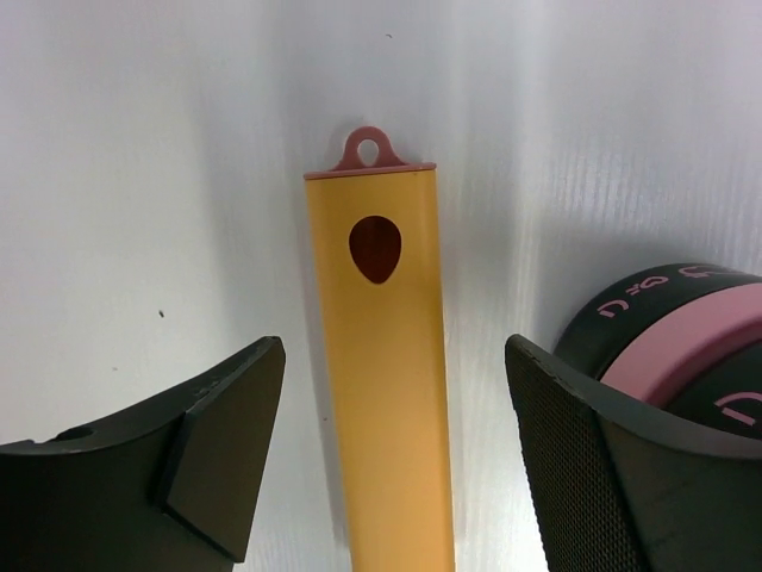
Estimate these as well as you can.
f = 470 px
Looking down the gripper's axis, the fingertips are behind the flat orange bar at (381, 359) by 0.5 inches.
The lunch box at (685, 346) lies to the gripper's right.
